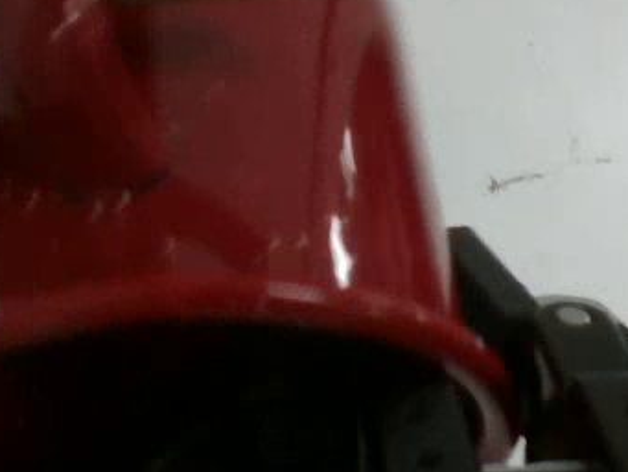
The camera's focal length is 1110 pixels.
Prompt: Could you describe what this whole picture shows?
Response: A glossy red object with a curved rim fills much of the view, with a very dark area below the rim. Black mechanical parts, probably the gripper, are at the lower right. Behind them is a pale surface with a few dark marks, and the picture is rather blurry.

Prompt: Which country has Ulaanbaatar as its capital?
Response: Ulaanbaatar is the capital of Mongolia.

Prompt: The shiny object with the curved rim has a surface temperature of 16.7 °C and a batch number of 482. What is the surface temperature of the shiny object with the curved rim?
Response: Its surface temperature is 16.7 °C.

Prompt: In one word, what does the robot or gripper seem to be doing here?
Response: Grasping

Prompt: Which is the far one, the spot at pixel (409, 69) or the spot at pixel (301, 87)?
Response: the spot at pixel (409, 69)

